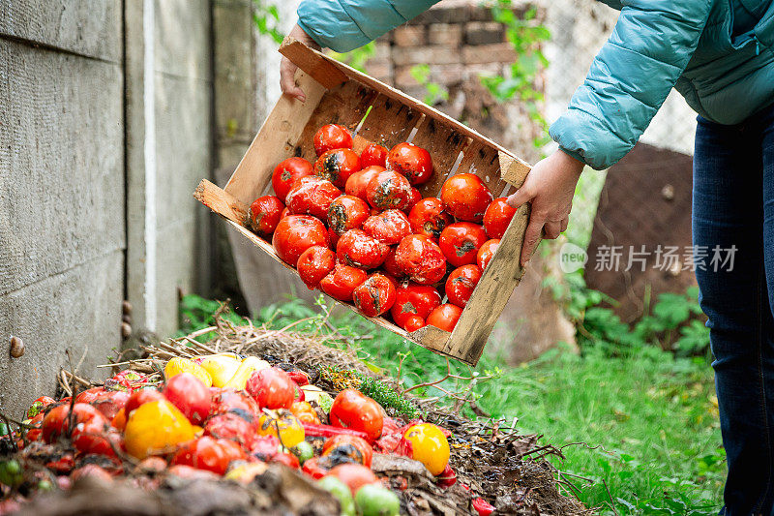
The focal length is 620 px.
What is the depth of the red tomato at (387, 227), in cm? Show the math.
Edge pixels: (363, 228), (411, 228)
Real size ≈ 17.0 cm
Size in pixels = 411 − 363 = 48 px
Distance = focal length × real size / size in pixels = 620 × 17.0 / 48 = 219.6 cm
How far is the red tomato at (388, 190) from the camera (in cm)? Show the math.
Edge pixels: (365, 190), (411, 190)
Real size ≈ 16.4 cm
Size in pixels = 411 − 365 = 46 px
Distance = focal length × real size / size in pixels = 620 × 16.4 / 46 = 221.0 cm
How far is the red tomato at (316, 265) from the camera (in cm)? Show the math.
Edge pixels: (331, 250), (303, 282)
Real size ≈ 15.0 cm
Size in pixels = √((331 − 303)² + (282 − 250)²) = 43 px
Distance = focal length × real size / size in pixels = 620 × 15.0 / 43 = 216.3 cm
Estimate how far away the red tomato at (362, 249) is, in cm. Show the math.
Edge pixels: (338, 239), (383, 262)
Real size ≈ 17.4 cm
Size in pixels = √((383 − 338)² + (262 − 239)²) = 51 px
Distance = focal length × real size / size in pixels = 620 × 17.4 / 51 = 211.5 cm
